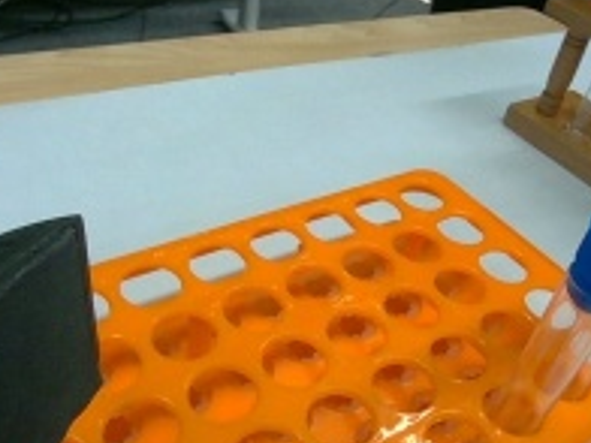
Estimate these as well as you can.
How far is pixel (553, 230) from where the picture was taken (millimetres)? Roughly is fine.
334 millimeters
How far is pixel (309, 58) from where the picture was taken (millimetres)? Roughly is fine.
502 millimeters
How far is pixel (535, 188) from where the picture was taken (millimetres)? Roughly is fine.
364 millimeters
How far is pixel (447, 119) from where the picture was taken (millimetres)? Roughly is fine.
414 millimeters
How far is pixel (345, 390) from where the picture was taken (millimetres)? Roughly is fine.
180 millimeters
How far is pixel (493, 200) from where the picture was taken (millimetres)? Roughly is fine.
348 millimeters
Work out how far pixel (535, 188) is from pixel (508, 22). Answer in millimetres. Roughly is fine.
327 millimeters
